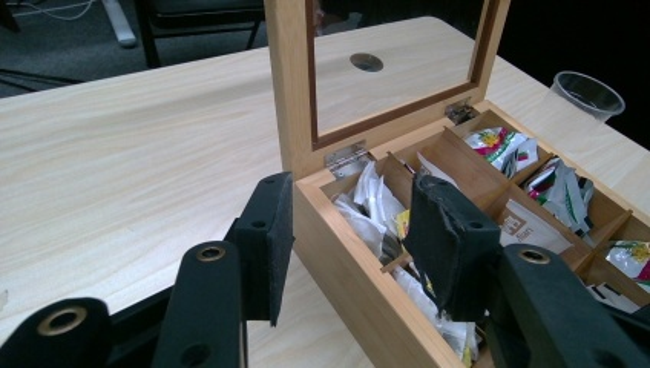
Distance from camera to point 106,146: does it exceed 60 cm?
No
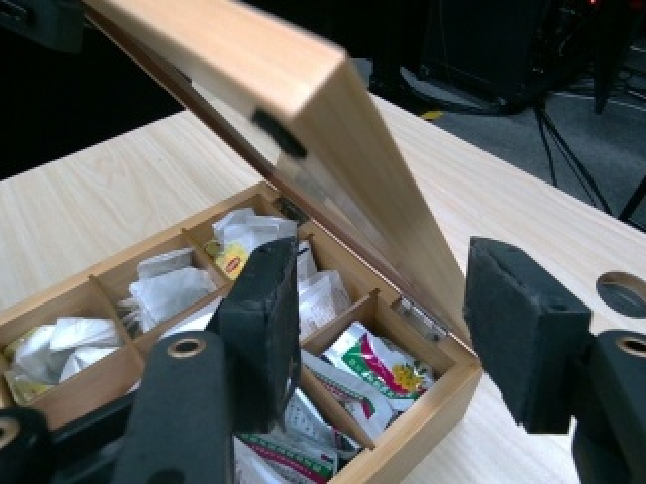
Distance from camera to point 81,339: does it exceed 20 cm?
Yes
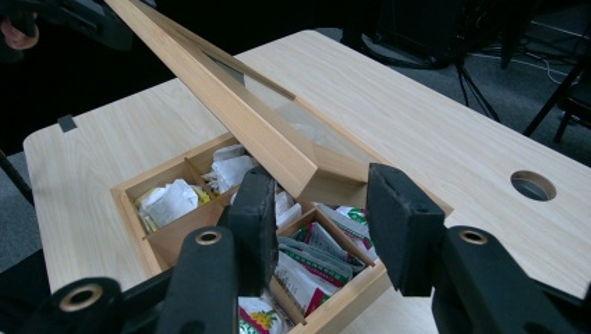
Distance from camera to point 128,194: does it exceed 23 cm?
Yes
